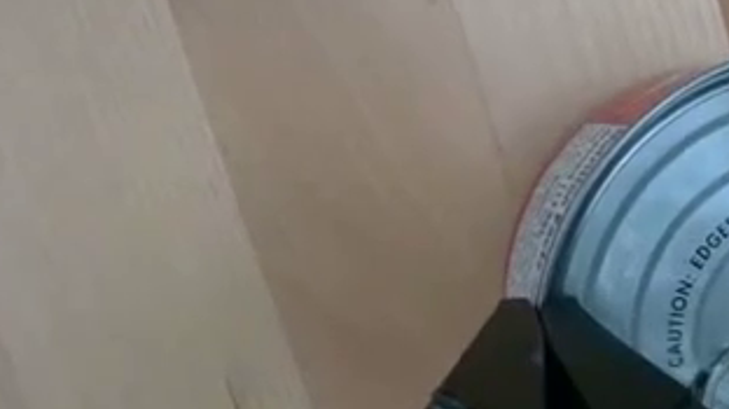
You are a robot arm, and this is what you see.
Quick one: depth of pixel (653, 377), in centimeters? approximately 7.5 cm
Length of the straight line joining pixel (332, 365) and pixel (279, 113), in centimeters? approximately 4.6 cm
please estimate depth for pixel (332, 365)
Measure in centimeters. approximately 13.9 cm
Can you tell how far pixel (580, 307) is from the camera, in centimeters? approximately 9.8 cm
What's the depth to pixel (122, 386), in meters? approximately 0.140 m
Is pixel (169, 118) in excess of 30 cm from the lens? no
